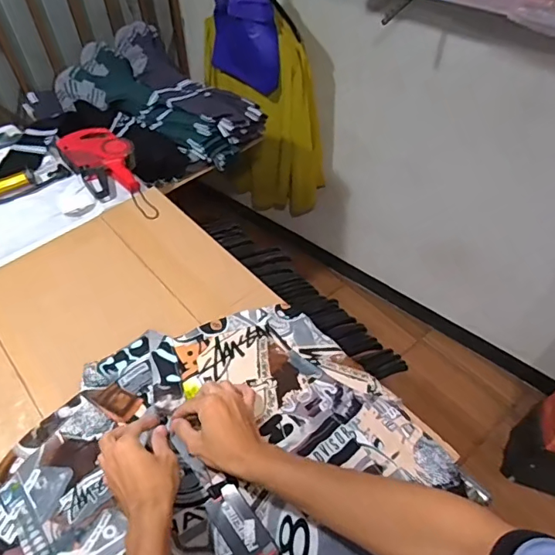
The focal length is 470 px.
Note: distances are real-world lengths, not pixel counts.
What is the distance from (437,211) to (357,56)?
1.908 ft

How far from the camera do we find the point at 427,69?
4.623 feet

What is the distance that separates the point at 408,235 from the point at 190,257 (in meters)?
1.13

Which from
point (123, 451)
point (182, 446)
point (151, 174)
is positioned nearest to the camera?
point (123, 451)

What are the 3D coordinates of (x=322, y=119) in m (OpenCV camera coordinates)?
(0.166, -0.579, 1.736)

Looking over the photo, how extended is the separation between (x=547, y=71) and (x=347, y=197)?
2.583ft

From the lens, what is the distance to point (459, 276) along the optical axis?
1.70m

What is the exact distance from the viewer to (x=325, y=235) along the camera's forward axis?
1.97 m

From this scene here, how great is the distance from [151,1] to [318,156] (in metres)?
1.06

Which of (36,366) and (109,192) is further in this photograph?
(109,192)

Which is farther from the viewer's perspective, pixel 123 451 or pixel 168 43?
pixel 168 43

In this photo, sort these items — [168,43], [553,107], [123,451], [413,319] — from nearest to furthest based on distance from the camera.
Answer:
[123,451]
[553,107]
[413,319]
[168,43]

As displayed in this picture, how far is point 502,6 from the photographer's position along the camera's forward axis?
94.2cm

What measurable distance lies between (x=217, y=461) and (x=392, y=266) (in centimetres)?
142.4

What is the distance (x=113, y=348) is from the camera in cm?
72.2

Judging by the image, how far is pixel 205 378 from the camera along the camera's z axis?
2.231ft

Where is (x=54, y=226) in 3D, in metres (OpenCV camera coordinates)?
(-0.434, -0.098, 0.921)

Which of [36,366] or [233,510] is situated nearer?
[233,510]

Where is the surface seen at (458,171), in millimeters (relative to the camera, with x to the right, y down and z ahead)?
(590, -344, 1543)

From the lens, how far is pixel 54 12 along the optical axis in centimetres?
181.6

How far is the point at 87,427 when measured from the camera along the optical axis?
0.64m

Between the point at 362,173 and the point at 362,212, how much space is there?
0.15 metres

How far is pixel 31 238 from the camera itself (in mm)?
910
